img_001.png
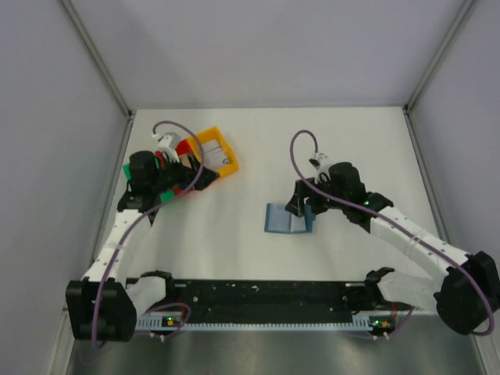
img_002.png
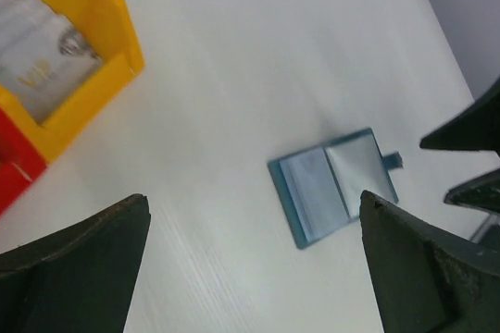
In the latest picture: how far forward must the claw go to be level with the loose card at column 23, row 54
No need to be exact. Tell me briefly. About 15 centimetres.
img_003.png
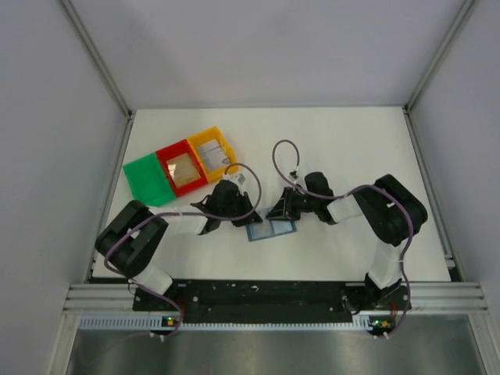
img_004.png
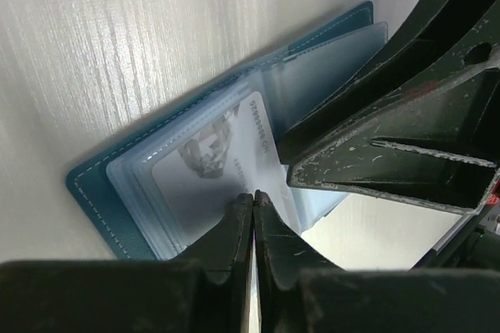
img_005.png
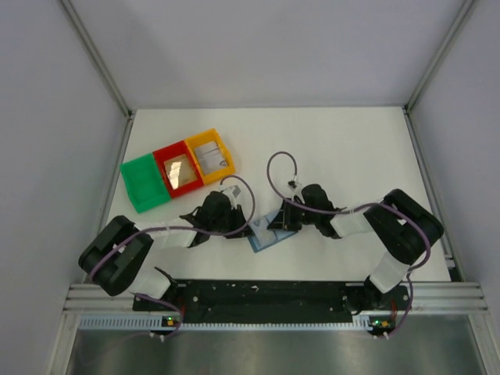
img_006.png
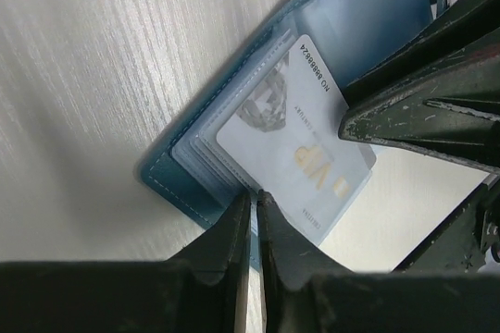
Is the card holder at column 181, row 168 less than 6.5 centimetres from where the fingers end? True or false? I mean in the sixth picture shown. True
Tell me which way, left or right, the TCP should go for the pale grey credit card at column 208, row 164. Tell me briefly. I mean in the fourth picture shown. Going by the photo, left.
